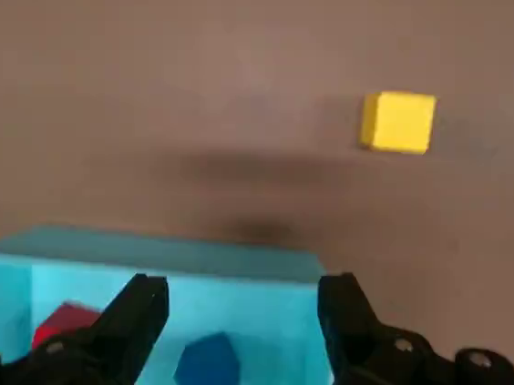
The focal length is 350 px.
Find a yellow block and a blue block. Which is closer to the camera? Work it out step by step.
Yellow block: pixel (397, 118), depth ≈ 30.8 cm
Blue block: pixel (209, 361), depth ≈ 34.2 cm
Depths: 30.8 < 34.2
Answer: yellow block
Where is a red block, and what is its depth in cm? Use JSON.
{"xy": [69, 317], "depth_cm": 34.5}
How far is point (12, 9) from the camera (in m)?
0.333
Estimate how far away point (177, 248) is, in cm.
32.0
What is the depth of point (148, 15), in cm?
33.6
